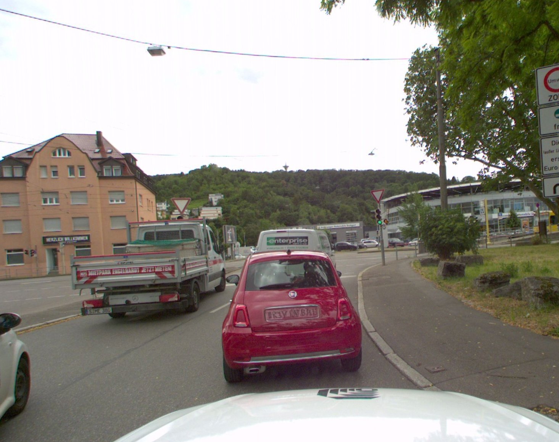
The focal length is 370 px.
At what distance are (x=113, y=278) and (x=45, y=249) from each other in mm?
48413

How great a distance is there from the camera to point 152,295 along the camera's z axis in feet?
27.6

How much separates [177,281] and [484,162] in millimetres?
15764

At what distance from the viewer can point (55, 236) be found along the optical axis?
49913 millimetres

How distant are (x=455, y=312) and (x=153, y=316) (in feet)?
22.1

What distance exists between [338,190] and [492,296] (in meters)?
29.5

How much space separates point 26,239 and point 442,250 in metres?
49.7

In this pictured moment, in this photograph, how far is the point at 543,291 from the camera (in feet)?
18.7

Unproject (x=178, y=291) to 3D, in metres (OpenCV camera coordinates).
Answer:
(-2.44, 1.76, 9.73)

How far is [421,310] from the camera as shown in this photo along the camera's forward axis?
7014 mm

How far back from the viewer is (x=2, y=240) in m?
49.6

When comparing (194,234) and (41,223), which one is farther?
(41,223)

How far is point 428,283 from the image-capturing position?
10278 mm

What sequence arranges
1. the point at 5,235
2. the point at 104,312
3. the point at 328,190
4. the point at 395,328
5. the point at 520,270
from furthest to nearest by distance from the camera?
the point at 5,235 > the point at 328,190 > the point at 520,270 > the point at 104,312 > the point at 395,328

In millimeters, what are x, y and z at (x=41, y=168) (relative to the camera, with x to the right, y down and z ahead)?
(-27786, -5919, 50795)

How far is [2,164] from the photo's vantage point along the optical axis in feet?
165

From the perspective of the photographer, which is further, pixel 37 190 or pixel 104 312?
pixel 37 190

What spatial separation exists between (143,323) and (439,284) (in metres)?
7.48

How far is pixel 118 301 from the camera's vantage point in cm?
841

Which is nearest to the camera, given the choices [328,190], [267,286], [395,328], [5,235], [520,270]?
[267,286]

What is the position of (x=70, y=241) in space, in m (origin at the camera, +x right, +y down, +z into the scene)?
(-24.63, 2.68, 50.05)

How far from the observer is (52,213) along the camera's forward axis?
5025 cm

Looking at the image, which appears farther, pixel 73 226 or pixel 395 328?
pixel 73 226
